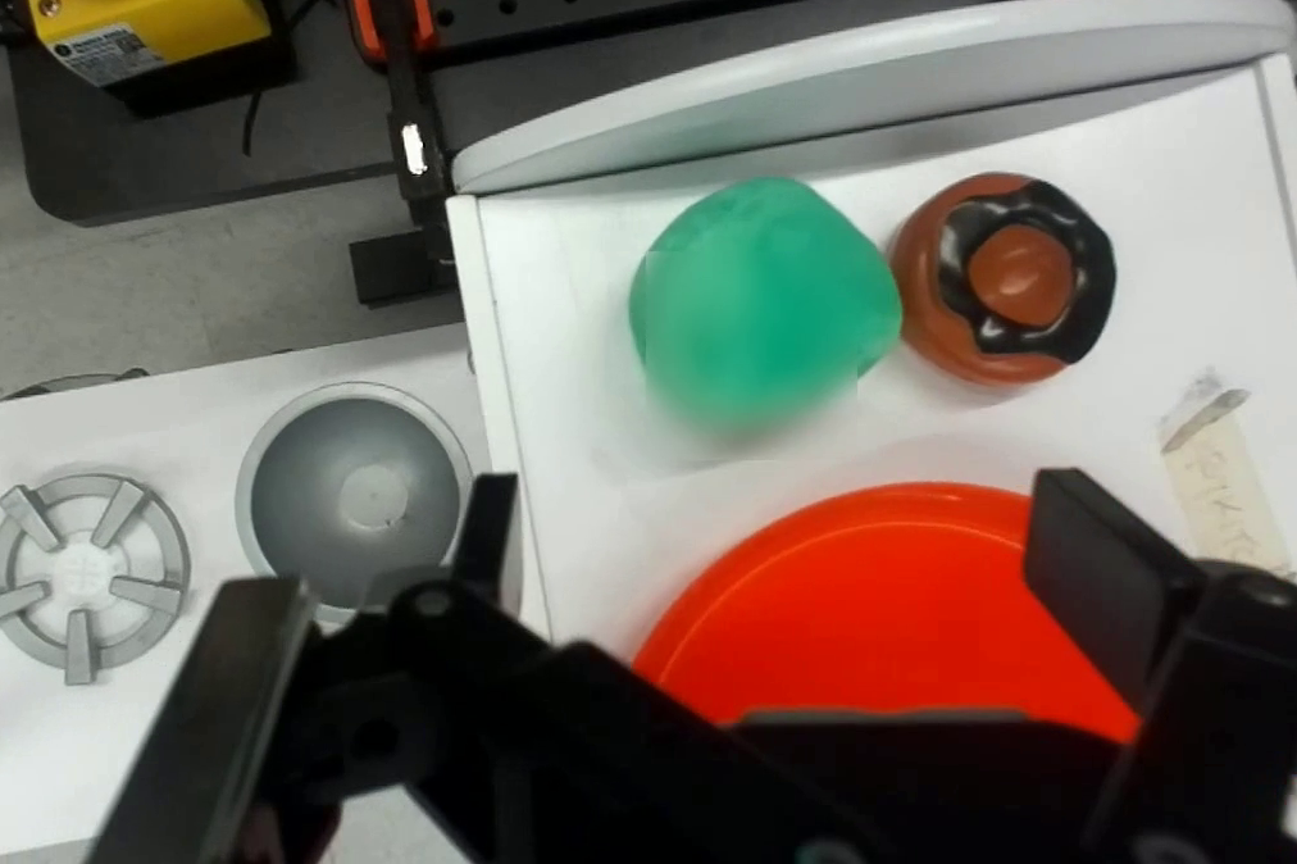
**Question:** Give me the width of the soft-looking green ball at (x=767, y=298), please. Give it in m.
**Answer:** roughly 0.063 m

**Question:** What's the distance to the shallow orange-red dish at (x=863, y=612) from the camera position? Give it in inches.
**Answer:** roughly 10.6 in

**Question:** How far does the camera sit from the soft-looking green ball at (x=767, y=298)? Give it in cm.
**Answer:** roughly 21.9 cm

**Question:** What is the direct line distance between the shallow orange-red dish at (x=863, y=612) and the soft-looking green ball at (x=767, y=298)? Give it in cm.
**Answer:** roughly 10.5 cm

